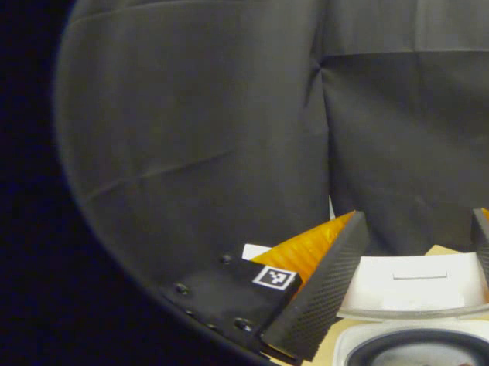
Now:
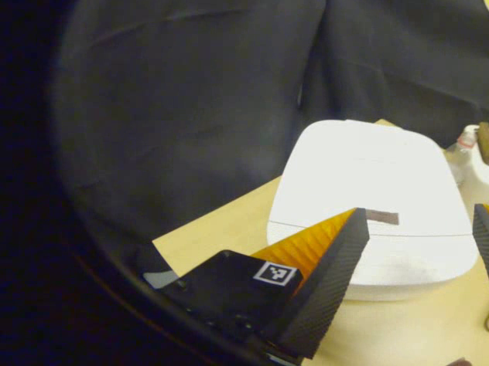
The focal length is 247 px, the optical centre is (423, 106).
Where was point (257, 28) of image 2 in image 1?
[254, 170]
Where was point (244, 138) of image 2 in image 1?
hidden
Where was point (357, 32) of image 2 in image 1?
[380, 151]
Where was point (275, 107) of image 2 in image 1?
hidden
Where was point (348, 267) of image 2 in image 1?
on the gripper
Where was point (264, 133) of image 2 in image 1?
hidden
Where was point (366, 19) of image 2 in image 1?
[386, 134]
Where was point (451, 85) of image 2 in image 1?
out of view
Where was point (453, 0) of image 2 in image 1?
out of view
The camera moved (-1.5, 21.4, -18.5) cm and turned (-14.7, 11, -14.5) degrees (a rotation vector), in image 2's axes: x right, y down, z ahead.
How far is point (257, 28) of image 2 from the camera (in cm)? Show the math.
Same point in image 1: (254, 170)
Lens distortion: too large to triangulate
Depth by eye ≈ 60.5 cm
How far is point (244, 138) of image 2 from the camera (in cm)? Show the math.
Same point in image 1: hidden, so can't triangulate
Depth by eye ≈ 71.3 cm
